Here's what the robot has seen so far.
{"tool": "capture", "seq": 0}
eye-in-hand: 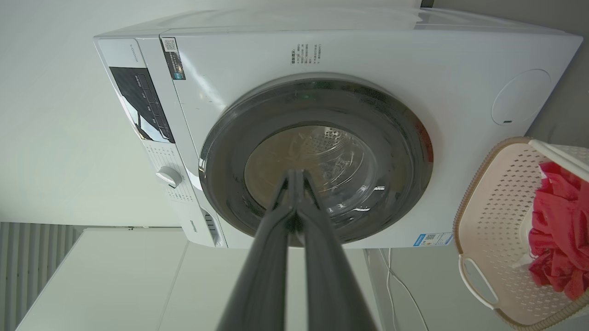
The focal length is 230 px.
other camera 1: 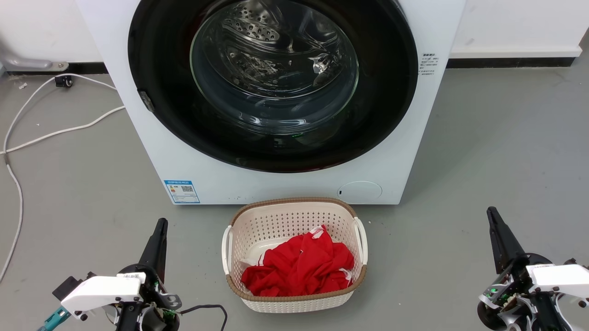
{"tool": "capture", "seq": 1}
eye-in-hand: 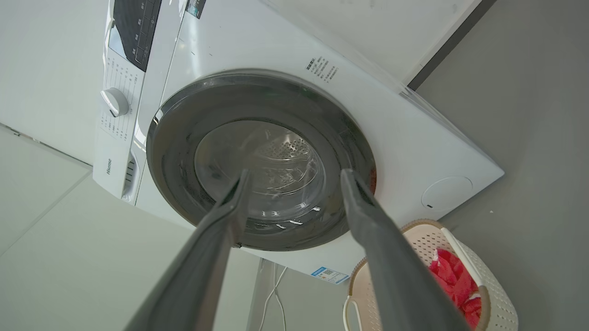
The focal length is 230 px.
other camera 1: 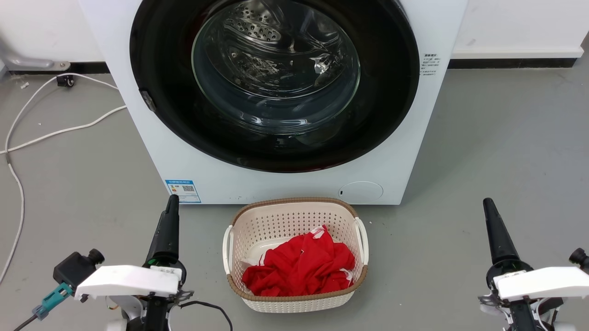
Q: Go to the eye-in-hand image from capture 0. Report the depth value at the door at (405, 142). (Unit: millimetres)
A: Around 417 millimeters
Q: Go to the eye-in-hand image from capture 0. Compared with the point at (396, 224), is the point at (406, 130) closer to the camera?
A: Yep
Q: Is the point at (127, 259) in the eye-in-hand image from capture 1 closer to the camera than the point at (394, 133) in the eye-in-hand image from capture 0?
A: Nope
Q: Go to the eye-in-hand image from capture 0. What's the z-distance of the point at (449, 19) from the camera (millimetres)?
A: Around 417 millimeters
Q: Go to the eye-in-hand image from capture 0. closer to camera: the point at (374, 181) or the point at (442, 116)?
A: The point at (442, 116)
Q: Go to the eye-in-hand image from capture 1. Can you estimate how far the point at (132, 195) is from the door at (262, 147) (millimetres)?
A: Around 394 millimeters
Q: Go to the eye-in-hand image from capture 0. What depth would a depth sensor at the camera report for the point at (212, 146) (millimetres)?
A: Around 401 millimeters
